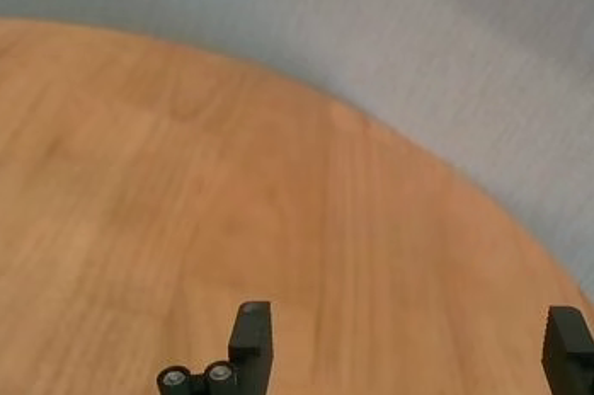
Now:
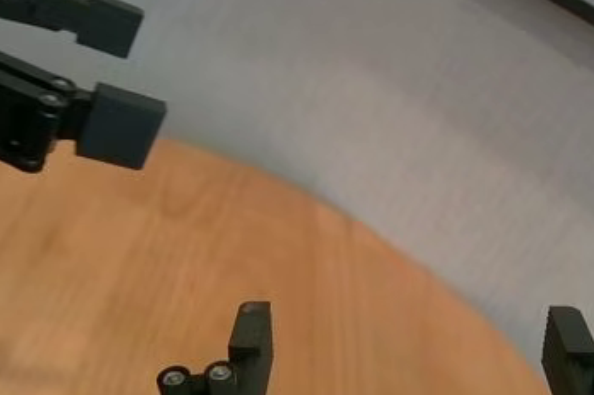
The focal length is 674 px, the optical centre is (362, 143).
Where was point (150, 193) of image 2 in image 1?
[159, 97]
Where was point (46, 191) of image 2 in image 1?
[51, 97]
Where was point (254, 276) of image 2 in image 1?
[265, 175]
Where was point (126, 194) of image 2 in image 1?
[134, 100]
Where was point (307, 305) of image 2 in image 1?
[320, 201]
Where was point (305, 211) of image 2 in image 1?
[321, 110]
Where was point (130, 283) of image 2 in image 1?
[137, 183]
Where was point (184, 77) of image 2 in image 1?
out of view
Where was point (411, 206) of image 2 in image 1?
[429, 101]
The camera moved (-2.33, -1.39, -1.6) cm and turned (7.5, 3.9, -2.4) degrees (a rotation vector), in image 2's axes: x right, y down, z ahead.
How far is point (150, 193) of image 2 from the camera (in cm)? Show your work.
Match in image 1: (159, 97)
Lens distortion: small
Corrected for the turn = (159, 97) rotated by (-7.5, -3.9, 2.4) degrees = (108, 176)
Parallax in x = 108 − 150 = -42 px
Pixels from centre = 108 − 362 = -254 px
Depth = (focal length × move right − pixels from centre × move ahead) ÷ parallax = (674 × (-2.33) − (-254) × (-1.6)) ÷ (-42) = (-1570.42 − 406.4) ÷ (-42) = -1976.82 ÷ (-42) = 47.1 cm
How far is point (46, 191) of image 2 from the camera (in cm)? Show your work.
Match in image 1: (51, 97)
Lens distortion: small
Corrected for the turn = (51, 97) rotated by (-7.5, -3.9, 2.4) degrees = (-6, 171)
Parallax in x = -6 − 46 = -52 px
Pixels from centre = -6 − 362 = -368 px
Depth = (focal length × move right − pixels from centre × move ahead) ÷ parallax = (674 × (-2.33) − (-368) × (-1.6)) ÷ (-52) = (-1570.42 − 588.8) ÷ (-52) = -2159.22 ÷ (-52) = 41.5 cm
